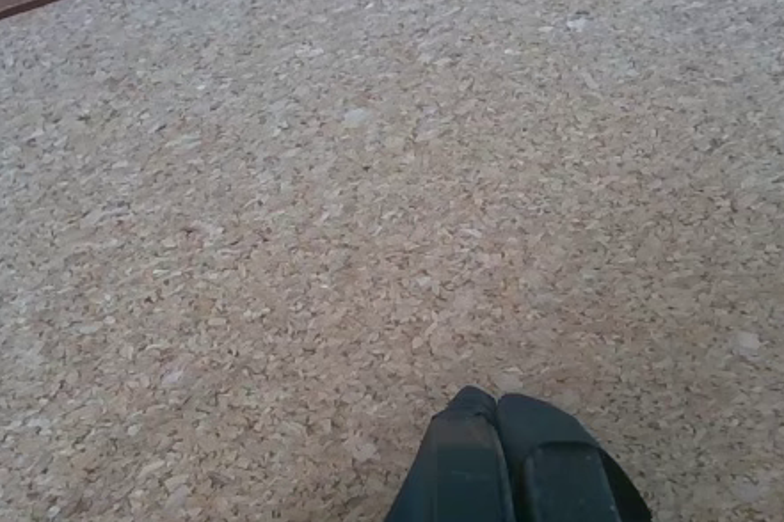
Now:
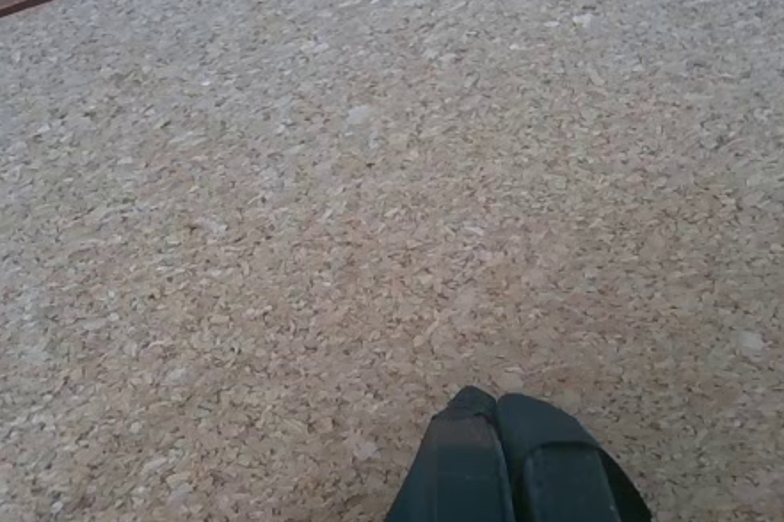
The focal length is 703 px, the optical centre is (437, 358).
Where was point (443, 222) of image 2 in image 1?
[440, 225]
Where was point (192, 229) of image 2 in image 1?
[189, 233]
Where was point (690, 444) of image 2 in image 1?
[689, 443]
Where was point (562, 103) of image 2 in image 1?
[557, 107]
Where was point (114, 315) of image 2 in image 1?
[110, 318]
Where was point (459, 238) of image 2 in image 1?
[456, 240]
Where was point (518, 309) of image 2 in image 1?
[516, 311]
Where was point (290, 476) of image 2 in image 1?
[290, 478]
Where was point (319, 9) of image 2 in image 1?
[313, 15]
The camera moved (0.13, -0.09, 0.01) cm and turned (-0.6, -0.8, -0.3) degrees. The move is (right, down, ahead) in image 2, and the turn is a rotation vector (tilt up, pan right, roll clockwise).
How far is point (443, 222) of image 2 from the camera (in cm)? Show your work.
In image 1: (440, 225)
Lens distortion: small
Without the rotation = (440, 225) rotated by (0.6, 0.8, 0.3) degrees = (451, 217)
Disparity in x = 451 - 443 = 8 px, too small to triangulate
Depth by eye ~ 12.2 cm
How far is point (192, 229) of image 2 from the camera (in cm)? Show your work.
In image 1: (189, 233)
Lens distortion: small
Without the rotation = (189, 233) rotated by (0.6, 0.8, 0.3) degrees = (200, 225)
Disparity in x = 200 - 192 = 8 px, too small to triangulate
Depth by eye ~ 12.7 cm
